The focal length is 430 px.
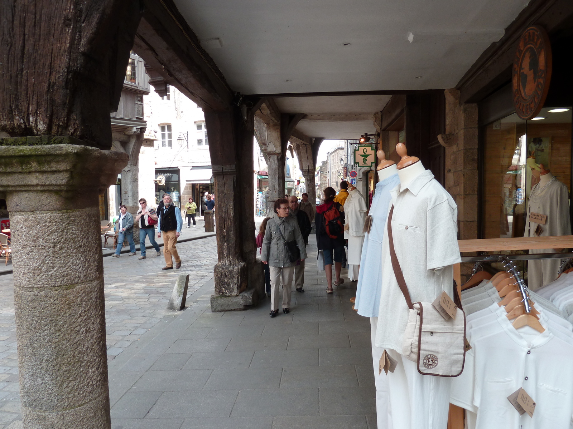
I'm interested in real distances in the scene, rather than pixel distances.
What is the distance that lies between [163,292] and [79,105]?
19.4ft

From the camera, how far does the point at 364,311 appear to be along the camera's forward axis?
2861 millimetres

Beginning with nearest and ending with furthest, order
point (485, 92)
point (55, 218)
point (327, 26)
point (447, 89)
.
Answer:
point (55, 218) → point (327, 26) → point (485, 92) → point (447, 89)

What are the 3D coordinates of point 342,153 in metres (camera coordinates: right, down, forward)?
(7.71, -8.40, 59.53)

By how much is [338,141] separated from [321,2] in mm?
72717

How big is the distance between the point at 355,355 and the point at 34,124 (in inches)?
132

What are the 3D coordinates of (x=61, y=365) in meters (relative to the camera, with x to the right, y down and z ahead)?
(-1.04, 0.70, 1.99)

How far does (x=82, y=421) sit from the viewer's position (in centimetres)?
207

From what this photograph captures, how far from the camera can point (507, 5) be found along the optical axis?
3318 millimetres

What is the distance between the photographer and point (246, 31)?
12.6 feet

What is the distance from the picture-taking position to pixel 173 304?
623 centimetres

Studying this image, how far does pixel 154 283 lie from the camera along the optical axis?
8258 millimetres

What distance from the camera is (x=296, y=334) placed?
4855 mm

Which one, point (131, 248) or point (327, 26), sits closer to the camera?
point (327, 26)

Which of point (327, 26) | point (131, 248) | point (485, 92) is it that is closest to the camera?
point (327, 26)

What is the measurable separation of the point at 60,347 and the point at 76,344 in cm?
7

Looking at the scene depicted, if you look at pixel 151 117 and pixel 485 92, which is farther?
pixel 151 117

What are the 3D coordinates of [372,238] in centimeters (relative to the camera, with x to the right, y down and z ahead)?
(59, 17, 297)

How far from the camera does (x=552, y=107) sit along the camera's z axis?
4133mm

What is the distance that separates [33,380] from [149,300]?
16.5 feet

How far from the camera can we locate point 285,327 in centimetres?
512

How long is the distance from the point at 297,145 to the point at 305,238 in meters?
9.50

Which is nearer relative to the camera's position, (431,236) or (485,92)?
(431,236)
